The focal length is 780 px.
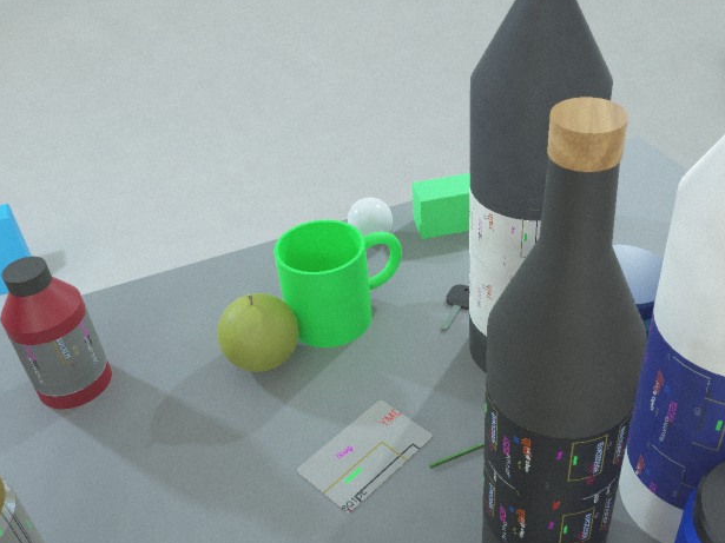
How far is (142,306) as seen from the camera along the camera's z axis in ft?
2.31

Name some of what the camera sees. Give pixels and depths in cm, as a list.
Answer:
- key (456, 302): 66.8 cm
- mug (336, 292): 60.9 cm

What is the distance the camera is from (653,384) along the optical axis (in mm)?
426

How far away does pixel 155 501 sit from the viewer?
1.776 feet

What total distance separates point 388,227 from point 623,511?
0.34m

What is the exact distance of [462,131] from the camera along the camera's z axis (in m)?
2.59

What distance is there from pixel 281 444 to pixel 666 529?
26.7 centimetres

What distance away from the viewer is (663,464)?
44.4 cm

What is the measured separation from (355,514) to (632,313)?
0.26 metres

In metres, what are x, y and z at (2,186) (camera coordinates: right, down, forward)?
(-1.143, -0.271, 2.541)

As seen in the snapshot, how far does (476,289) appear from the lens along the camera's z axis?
56.6 cm

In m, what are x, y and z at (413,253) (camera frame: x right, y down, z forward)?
(0.048, -0.017, 0.732)

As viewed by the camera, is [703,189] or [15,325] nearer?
[703,189]

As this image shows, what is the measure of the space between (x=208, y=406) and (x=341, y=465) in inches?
4.80

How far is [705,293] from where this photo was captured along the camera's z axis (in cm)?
36.2

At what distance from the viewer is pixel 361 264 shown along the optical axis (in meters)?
0.61

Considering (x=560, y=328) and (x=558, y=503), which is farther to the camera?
(x=558, y=503)

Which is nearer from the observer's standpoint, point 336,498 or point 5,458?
point 336,498
